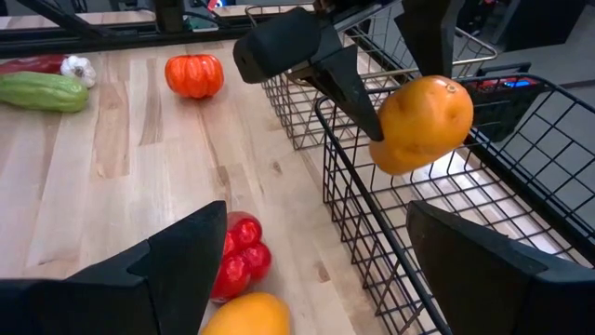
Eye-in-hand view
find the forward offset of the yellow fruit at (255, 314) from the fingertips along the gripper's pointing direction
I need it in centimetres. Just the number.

6.5

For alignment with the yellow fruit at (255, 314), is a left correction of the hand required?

yes

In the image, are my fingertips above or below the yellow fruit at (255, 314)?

above

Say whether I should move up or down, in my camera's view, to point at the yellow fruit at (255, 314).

down

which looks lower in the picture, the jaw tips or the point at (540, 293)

the point at (540, 293)

